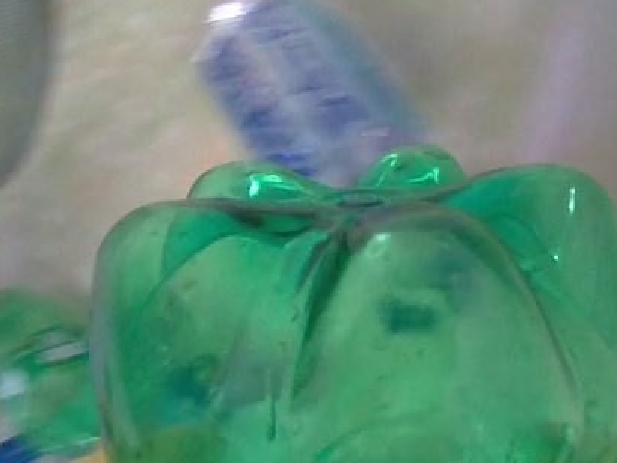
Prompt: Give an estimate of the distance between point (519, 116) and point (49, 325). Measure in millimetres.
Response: 282 millimetres.

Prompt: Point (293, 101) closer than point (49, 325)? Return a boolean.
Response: True

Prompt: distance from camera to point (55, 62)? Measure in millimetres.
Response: 420 millimetres.

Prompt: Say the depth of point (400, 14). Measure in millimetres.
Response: 253 millimetres.

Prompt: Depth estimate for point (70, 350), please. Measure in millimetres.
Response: 334 millimetres.

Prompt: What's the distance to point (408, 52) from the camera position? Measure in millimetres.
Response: 250 millimetres.

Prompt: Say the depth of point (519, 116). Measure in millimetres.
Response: 219 millimetres.

